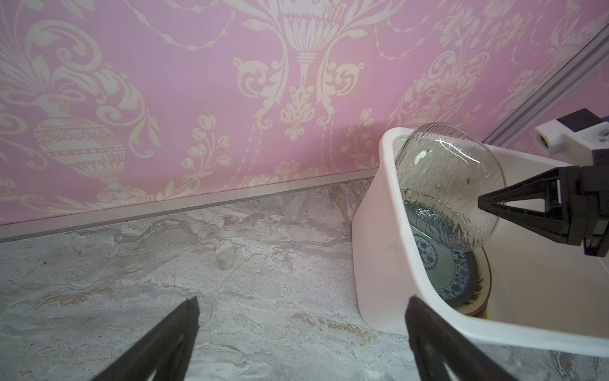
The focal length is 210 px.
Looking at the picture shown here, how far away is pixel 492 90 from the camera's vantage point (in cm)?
44.2

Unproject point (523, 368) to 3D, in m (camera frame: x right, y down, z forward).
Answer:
(0.327, 0.250, 0.315)

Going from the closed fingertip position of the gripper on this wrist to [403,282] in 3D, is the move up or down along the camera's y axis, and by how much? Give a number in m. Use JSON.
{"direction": "down", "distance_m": 0.033}

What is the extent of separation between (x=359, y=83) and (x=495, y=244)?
1.271ft

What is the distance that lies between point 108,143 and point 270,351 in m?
0.327

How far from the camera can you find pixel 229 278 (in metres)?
0.315

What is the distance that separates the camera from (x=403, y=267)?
0.623ft

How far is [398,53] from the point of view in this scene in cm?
30.9

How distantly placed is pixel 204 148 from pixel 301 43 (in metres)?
0.198

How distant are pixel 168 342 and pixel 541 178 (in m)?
0.362

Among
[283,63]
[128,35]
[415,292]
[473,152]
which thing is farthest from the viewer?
[473,152]

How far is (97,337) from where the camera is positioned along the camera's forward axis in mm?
253

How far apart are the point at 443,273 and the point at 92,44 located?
49.0 centimetres

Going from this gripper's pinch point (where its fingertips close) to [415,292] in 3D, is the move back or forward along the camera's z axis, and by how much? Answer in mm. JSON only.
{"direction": "forward", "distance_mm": 79}

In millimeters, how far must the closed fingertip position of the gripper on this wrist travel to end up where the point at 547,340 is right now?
205

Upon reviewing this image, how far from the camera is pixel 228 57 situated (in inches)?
9.65

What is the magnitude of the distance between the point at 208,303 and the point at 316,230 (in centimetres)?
19.5

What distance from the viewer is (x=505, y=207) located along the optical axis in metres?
0.256

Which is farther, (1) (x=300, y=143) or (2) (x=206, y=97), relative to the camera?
(1) (x=300, y=143)

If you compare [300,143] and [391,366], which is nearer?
[391,366]

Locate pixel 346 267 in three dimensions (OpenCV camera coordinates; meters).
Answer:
(0.073, 0.124, 0.356)

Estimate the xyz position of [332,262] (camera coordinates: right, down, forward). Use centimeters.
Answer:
(5.0, 11.7, 35.6)

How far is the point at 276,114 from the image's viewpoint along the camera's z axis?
323mm

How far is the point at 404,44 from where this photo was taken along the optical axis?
0.986ft

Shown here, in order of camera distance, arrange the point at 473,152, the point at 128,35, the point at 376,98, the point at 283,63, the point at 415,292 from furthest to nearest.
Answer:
1. the point at 376,98
2. the point at 473,152
3. the point at 283,63
4. the point at 128,35
5. the point at 415,292

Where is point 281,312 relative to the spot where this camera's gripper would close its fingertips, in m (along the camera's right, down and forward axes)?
(-0.029, 0.115, 0.206)
